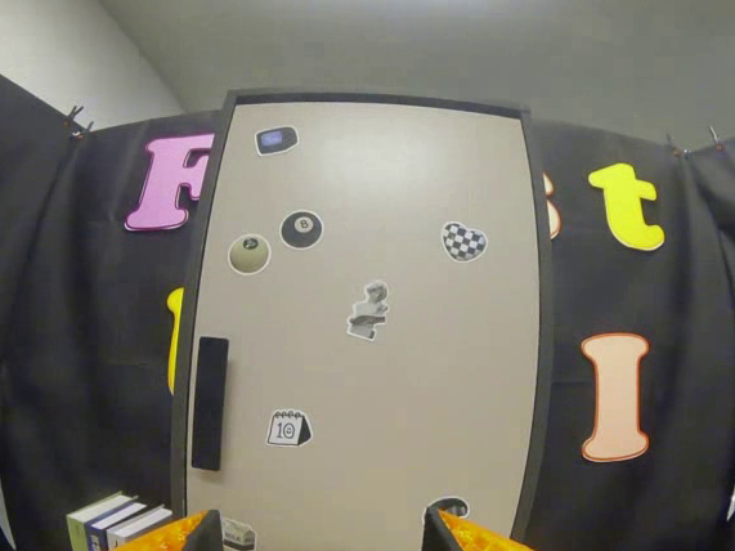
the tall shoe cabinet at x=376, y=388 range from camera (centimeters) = 38.1
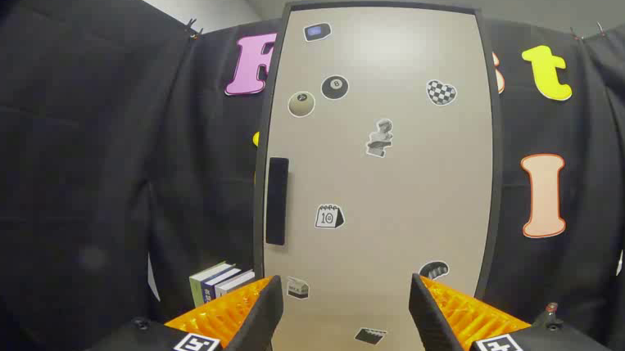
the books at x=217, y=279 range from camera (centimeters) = 61.6
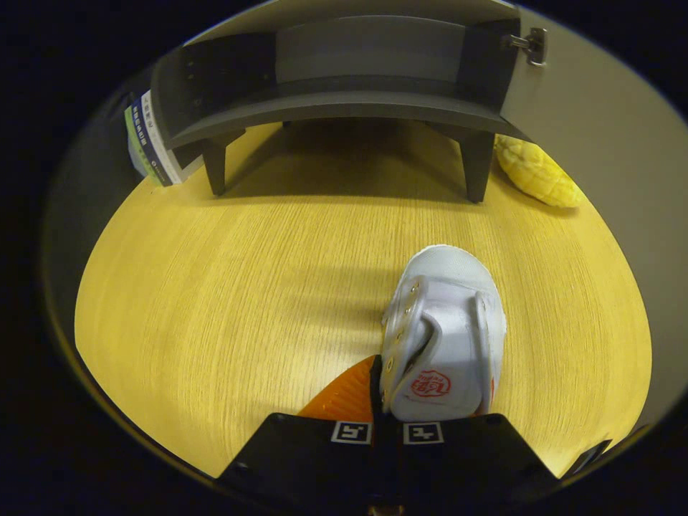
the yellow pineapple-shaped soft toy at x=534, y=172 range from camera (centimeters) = 20.4
